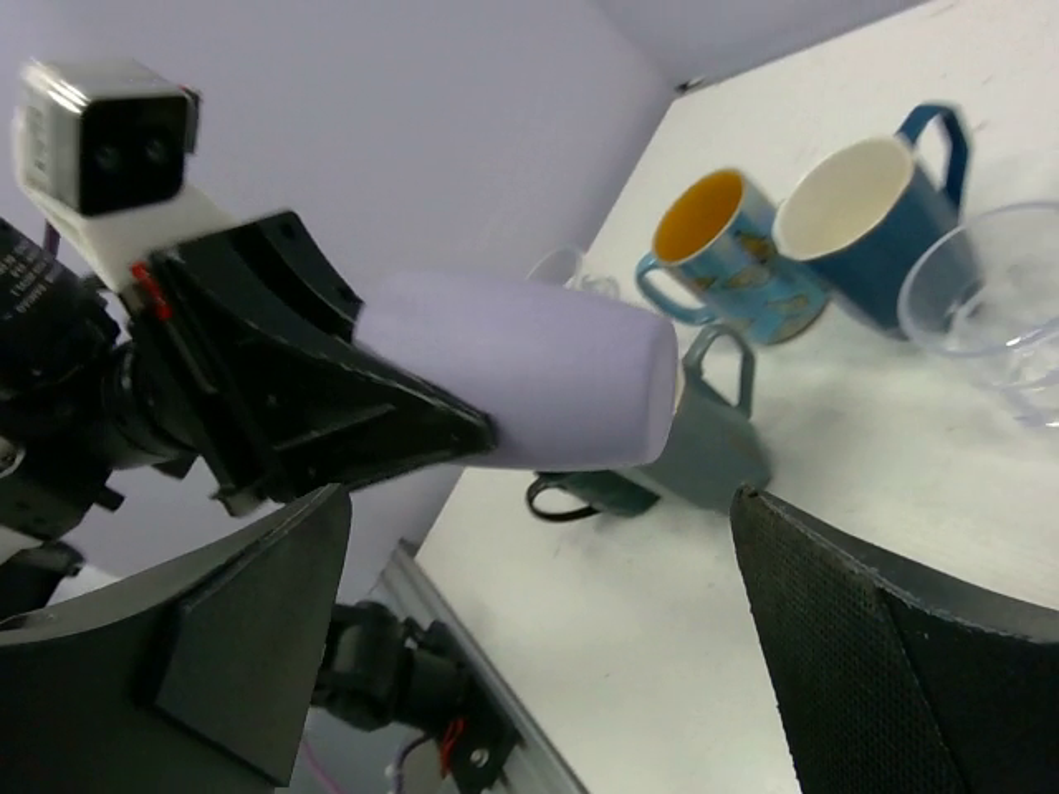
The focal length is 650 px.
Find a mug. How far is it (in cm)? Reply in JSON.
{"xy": [712, 243], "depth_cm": 43.4}
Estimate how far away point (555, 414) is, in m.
0.207
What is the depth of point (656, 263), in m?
0.504
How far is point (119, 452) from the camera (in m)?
0.258
